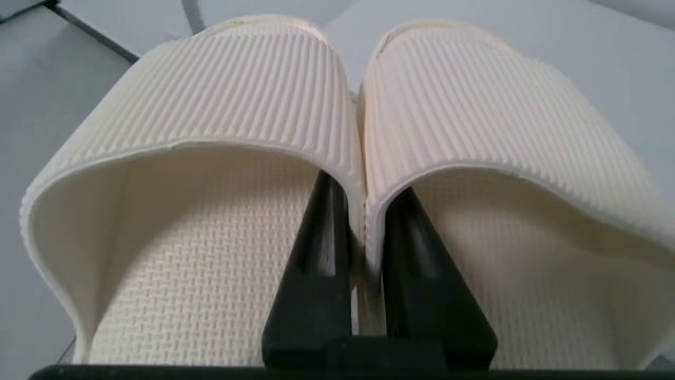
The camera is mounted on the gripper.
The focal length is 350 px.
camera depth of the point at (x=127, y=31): 85.4 cm
